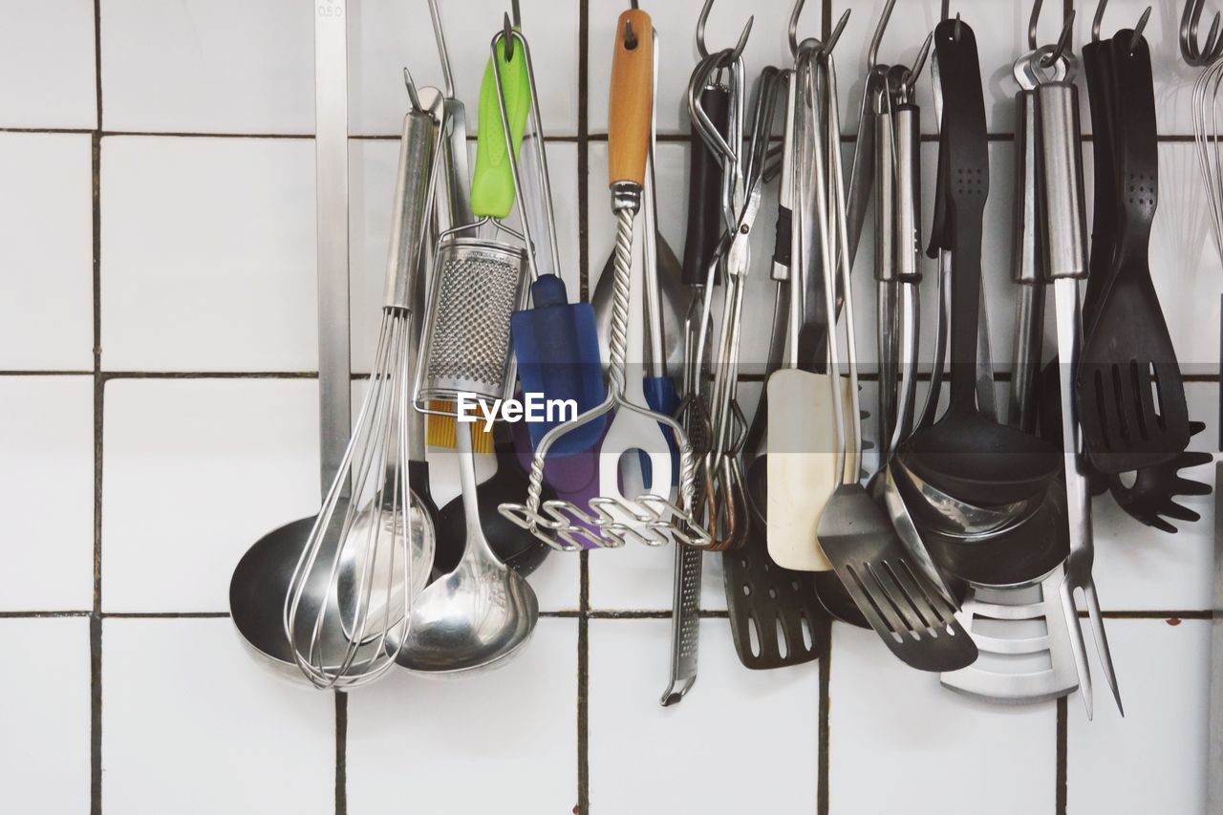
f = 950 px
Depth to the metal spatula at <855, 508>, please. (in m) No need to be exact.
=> That's 0.54 m.
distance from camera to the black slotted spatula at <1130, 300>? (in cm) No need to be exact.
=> Roughly 54 cm from the viewpoint.
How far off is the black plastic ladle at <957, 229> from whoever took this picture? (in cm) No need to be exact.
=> 53 cm from the camera.
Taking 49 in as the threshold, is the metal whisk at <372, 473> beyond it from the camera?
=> Nope.
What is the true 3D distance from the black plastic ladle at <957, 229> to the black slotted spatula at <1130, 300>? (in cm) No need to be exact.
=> Somewhere around 11 cm.
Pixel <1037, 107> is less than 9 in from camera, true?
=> Nope.
